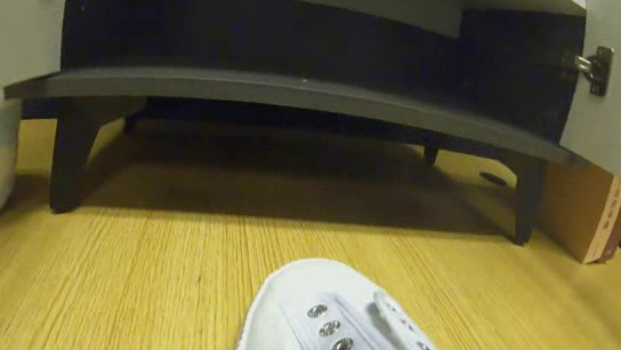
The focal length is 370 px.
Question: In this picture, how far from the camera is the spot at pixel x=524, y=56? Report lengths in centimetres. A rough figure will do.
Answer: About 37 cm.

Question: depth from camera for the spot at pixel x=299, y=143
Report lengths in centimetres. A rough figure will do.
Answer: About 53 cm.

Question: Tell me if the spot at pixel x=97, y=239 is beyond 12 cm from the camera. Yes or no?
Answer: Yes.

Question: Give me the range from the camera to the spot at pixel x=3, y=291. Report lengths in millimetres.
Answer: About 154 mm.

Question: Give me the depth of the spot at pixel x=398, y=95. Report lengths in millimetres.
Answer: About 303 mm.

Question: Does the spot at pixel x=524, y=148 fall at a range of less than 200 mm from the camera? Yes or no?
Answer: No.

